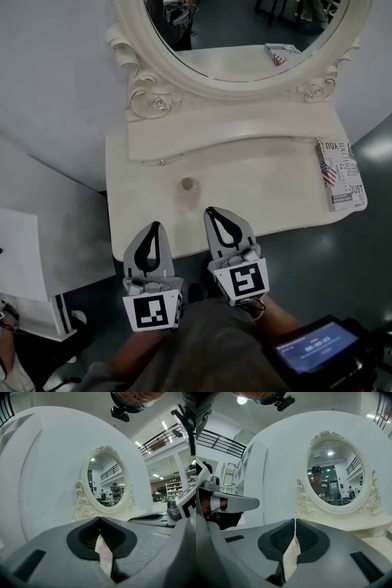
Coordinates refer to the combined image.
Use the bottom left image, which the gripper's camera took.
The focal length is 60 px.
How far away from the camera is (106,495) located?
525 mm

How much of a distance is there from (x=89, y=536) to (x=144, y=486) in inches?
42.81

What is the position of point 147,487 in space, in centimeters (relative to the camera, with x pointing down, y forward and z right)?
(-4.3, 86.4, 89.9)

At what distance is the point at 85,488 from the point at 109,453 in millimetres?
492

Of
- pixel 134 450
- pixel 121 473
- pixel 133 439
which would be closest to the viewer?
pixel 121 473

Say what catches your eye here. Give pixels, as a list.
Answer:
- oval mirror (106, 482)

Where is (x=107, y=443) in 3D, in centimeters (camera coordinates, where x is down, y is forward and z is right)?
(-59.9, 62.4, 12.3)

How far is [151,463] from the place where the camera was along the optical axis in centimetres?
247.8

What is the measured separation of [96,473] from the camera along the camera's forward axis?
20.48 inches

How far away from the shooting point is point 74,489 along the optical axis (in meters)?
0.434

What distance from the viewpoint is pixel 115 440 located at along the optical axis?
0.707 metres

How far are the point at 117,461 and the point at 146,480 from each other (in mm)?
768

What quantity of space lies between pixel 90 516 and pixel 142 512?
52.9cm

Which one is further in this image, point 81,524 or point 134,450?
point 134,450

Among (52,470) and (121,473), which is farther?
(121,473)

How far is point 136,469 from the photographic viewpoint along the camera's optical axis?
78.4 centimetres

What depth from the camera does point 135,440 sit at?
3.040 metres

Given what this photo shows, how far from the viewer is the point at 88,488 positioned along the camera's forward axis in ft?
1.408
